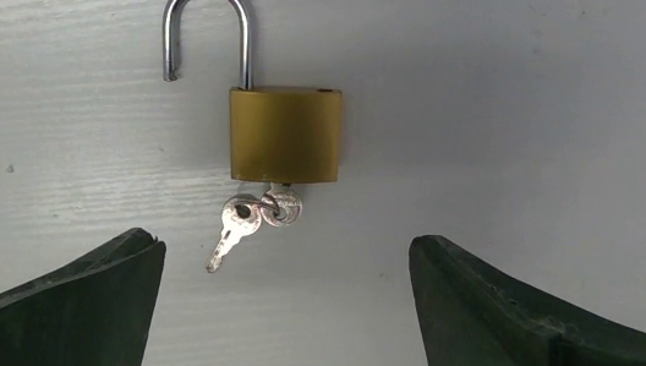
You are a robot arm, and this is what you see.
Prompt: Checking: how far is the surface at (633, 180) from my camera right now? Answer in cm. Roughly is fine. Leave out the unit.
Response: 21

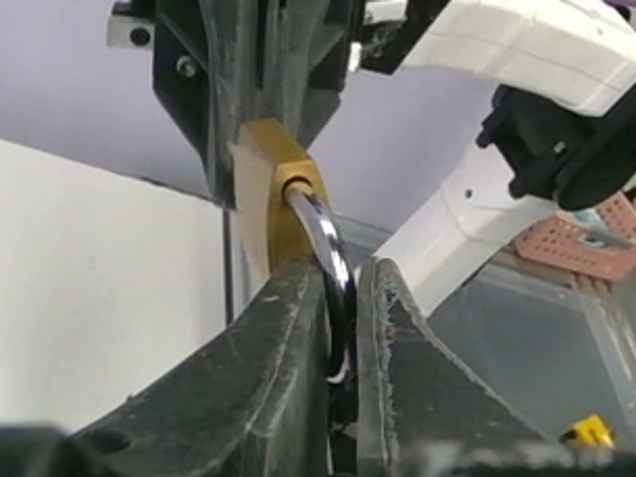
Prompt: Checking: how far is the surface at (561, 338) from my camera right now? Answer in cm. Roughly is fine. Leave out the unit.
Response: 112

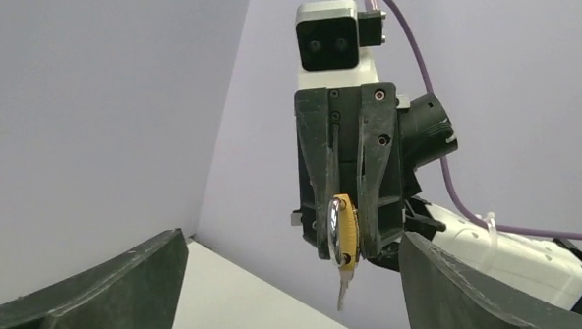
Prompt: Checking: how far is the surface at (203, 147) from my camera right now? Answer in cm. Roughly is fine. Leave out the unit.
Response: 103

